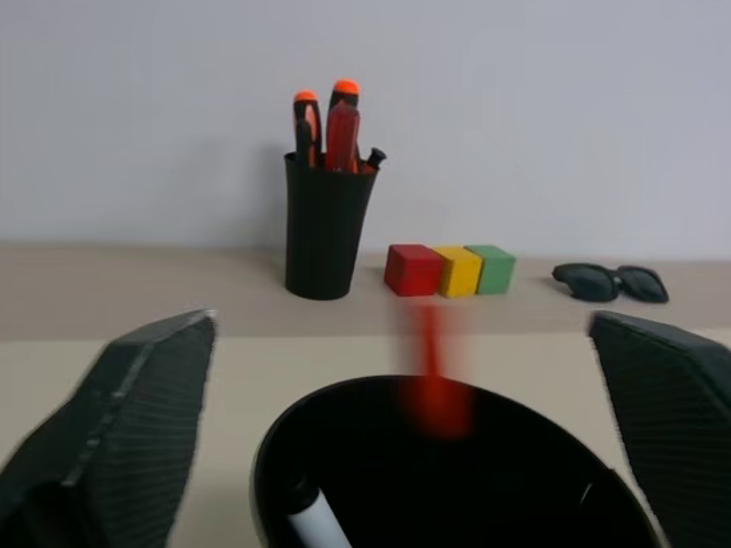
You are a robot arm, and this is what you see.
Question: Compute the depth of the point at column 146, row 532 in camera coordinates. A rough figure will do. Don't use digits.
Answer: Seven centimetres.

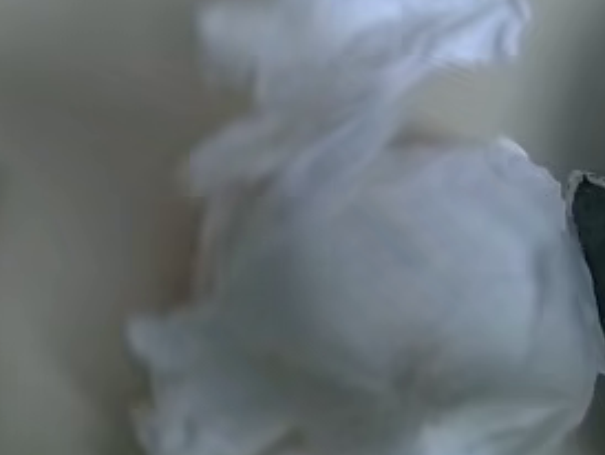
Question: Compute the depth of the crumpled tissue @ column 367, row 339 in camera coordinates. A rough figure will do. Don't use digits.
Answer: Ten centimetres.

